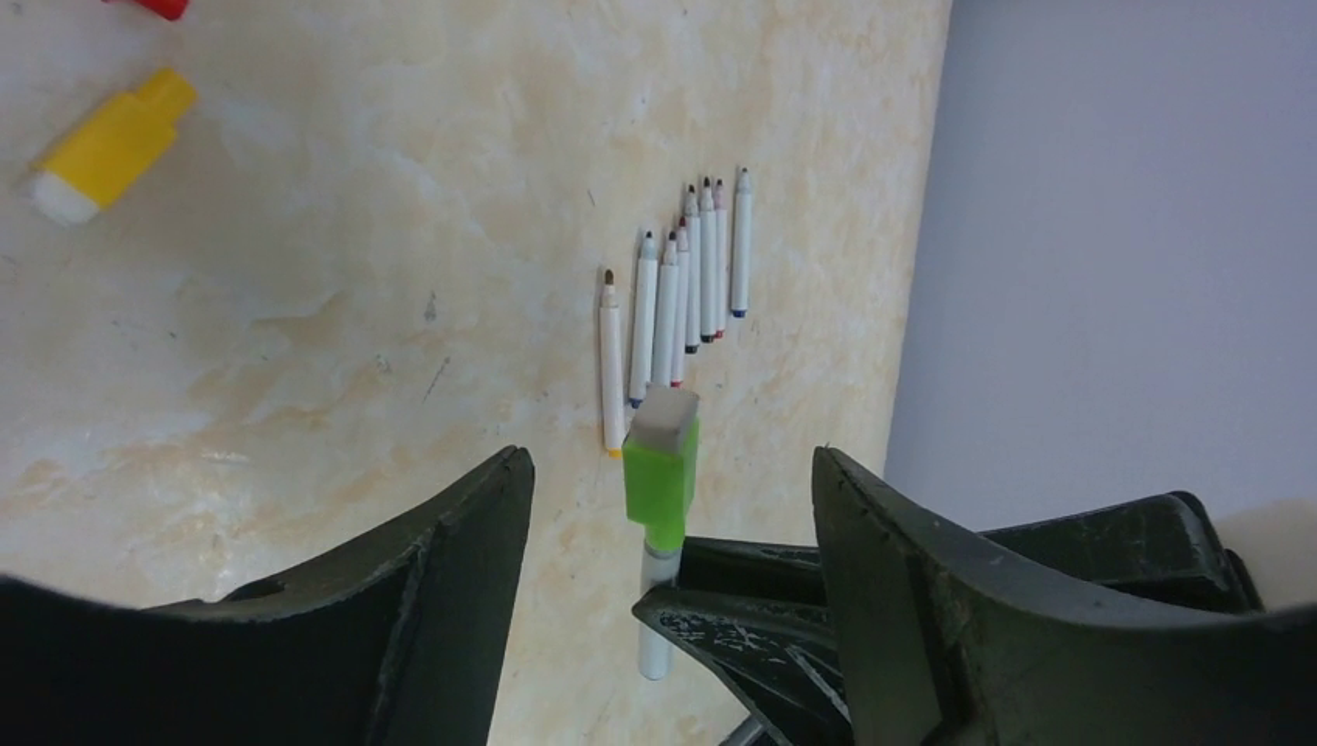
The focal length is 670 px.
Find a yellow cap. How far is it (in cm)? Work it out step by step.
Pixel: (107, 154)
Endpoints: (72, 187), (180, 78)
Size in pixels = sqrt((180 - 72)^2 + (187 - 78)^2) = 153 px
Physical size: about 3.4 cm
Depth = focal length * physical size / size in pixels = 670 * 3.4 / 153 = 14.9 cm
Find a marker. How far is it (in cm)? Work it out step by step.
Pixel: (611, 314)
Endpoints: (607, 269), (615, 457)
Size in pixels = sqrt((615 - 607)^2 + (457 - 269)^2) = 188 px
Physical size: about 8.9 cm
Depth = focal length * physical size / size in pixels = 670 * 8.9 / 188 = 31.7 cm
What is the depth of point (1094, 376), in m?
0.676
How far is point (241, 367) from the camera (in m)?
0.182
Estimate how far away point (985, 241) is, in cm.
73.1
